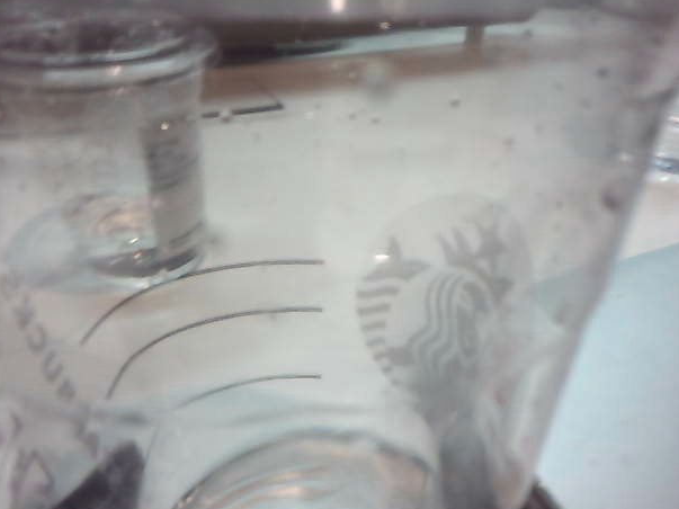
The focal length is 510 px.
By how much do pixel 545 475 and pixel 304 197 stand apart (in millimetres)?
226

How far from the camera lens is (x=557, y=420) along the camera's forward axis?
16.4 cm

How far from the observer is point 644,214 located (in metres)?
0.33

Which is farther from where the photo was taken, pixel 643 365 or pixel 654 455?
pixel 643 365

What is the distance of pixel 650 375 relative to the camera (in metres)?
0.18

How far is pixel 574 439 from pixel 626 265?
0.11 meters

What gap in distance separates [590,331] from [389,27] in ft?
1.59

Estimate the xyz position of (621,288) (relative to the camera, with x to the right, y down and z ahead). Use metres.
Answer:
(0.122, 0.015, 0.222)

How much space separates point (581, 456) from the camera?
0.503ft

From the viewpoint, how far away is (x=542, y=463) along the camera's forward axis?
0.15 m

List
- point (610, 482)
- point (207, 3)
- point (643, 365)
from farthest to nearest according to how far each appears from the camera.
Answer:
point (207, 3), point (643, 365), point (610, 482)

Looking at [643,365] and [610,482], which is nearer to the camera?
[610,482]

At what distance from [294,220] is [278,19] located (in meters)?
0.31

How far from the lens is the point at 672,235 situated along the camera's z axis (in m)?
0.31

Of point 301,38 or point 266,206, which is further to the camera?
point 301,38

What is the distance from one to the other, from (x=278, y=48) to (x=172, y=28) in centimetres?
35.3

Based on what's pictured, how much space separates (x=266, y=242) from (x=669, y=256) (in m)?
0.20

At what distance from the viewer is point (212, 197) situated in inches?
12.81

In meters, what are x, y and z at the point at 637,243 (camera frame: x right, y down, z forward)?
(0.173, -0.006, 0.297)

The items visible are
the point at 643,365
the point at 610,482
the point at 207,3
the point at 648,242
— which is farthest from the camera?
the point at 207,3

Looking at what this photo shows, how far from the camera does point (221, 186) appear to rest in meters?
0.34

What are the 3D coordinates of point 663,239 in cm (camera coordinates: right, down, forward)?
(19.1, -0.9, 30.3)

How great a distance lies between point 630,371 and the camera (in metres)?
0.18
